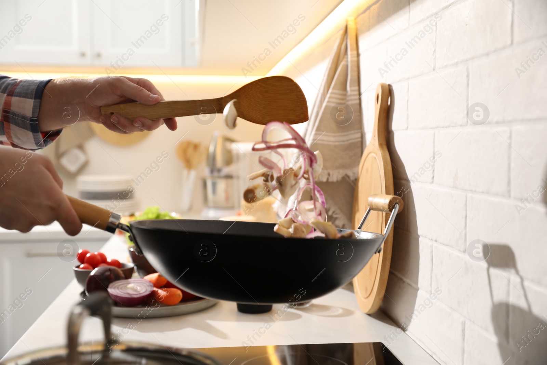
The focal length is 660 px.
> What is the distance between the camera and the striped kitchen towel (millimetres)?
Approximately 1212 mm.
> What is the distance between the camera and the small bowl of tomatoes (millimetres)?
Approximately 1248 mm.
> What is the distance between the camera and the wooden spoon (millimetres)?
Approximately 899 mm.
